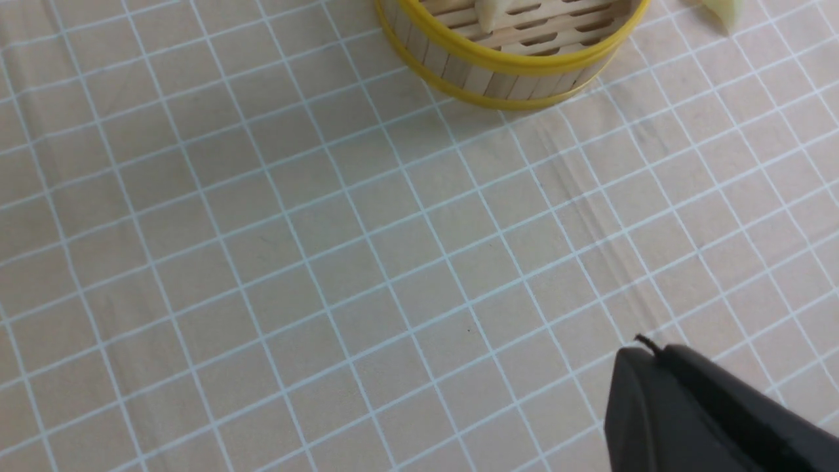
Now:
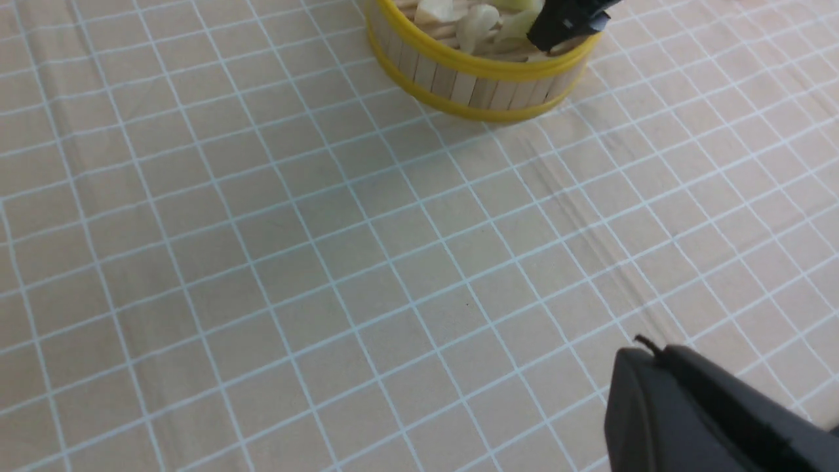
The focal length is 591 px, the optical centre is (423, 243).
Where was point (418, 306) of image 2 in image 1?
[417, 333]
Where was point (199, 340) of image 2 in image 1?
[190, 375]
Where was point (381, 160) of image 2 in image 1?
[382, 161]
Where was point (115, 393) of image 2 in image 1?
[108, 431]
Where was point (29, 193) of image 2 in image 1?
[5, 209]
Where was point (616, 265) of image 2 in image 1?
[632, 283]
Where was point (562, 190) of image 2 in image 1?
[582, 195]
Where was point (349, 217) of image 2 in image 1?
[347, 232]
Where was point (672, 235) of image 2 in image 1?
[698, 246]
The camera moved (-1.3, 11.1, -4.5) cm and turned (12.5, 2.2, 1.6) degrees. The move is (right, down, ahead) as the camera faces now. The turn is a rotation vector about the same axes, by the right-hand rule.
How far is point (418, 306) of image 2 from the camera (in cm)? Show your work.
In image 1: (417, 333)
Lens distortion: small
Corrected for the turn = (417, 333) rotated by (-12.5, -2.2, -1.6) degrees = (398, 472)
Shift in y = 472 - 306 = 166 px
Pixels from centre = 472 - 243 = 229 px
Depth = (focal length · move down - pixels from centre · move ahead) / shift = (591 · 11.1 - 229 · (-4.5)) / 166 = (6560.1 - (-1030.5)) / 166 = 7590.6 / 166 = 45.7 cm
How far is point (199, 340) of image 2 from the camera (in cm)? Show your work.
In image 1: (190, 375)
Lens distortion: small
Corrected for the turn = (190, 375) rotated by (-12.5, -2.2, -1.6) degrees = (149, 531)
Shift in y = 531 - 340 = 191 px
Pixels from centre = 531 - 243 = 288 px
Depth = (focal length · move down - pixels from centre · move ahead) / shift = (591 · 11.1 - 288 · (-4.5)) / 191 = (6560.1 - (-1296)) / 191 = 7856.1 / 191 = 41.1 cm
